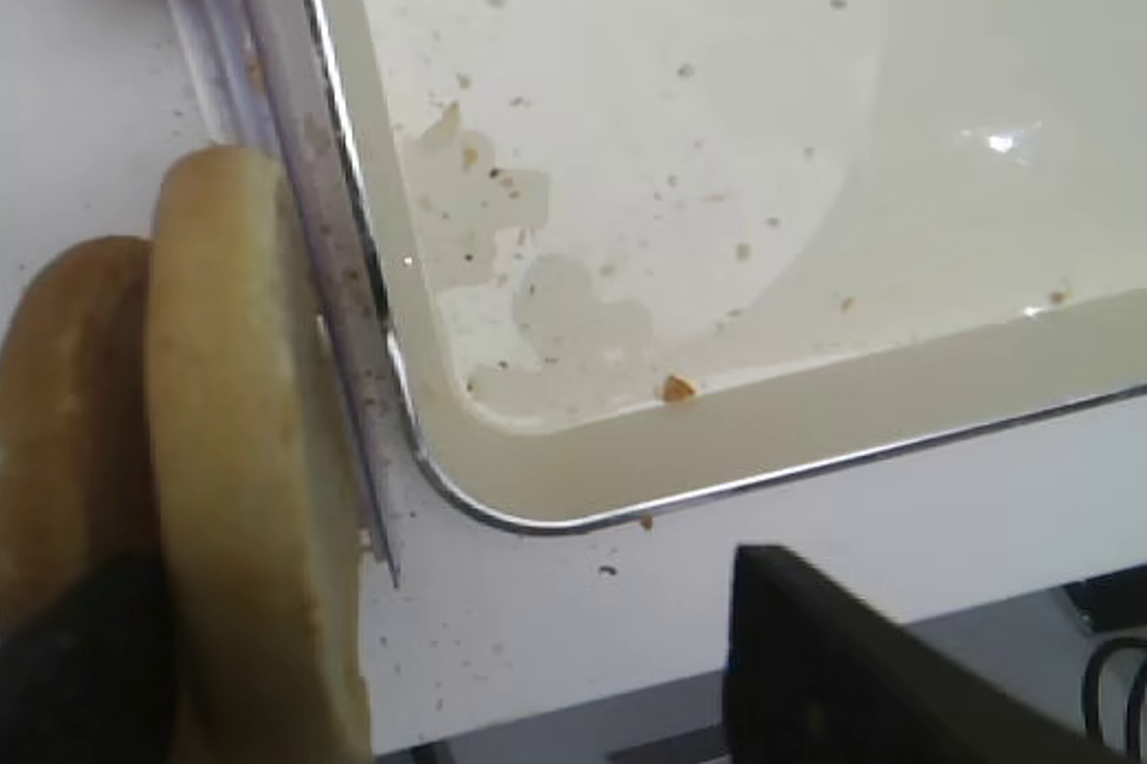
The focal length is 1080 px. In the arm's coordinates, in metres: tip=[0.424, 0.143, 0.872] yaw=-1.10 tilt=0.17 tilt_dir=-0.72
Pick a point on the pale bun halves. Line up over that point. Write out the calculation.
Pale bun halves: pixel (192, 586)
Spot straight below the gripper: (367, 377)
Gap right in the image ≈ -0.028 m
Gap up in the image ≈ 0.006 m, ignoring height (the point only appears below the landing spot because of the viewpoint)
Image right, in the arm's axes = (cos(yaw), sin(yaw)) = (cos(-1.10), sin(-1.10)) = (0.454, -0.891)
Image up, in the arm's axes = (-sin(yaw), cos(yaw)) = (0.891, 0.454)
Move = gap right × image right + gap up × image up = -0.028 × (0.454, -0.891) + 0.006 × (0.891, 0.454) = (-0.007, 0.028) m
Target = tip + move = (0.424, 0.143) + (-0.007, 0.028) = (0.417, 0.171) m
Distance to move = √((-0.007)² + 0.028²) = 0.029 m
Already lined up (within 0.02 m)? 0.029 ≥ 0.02, so no
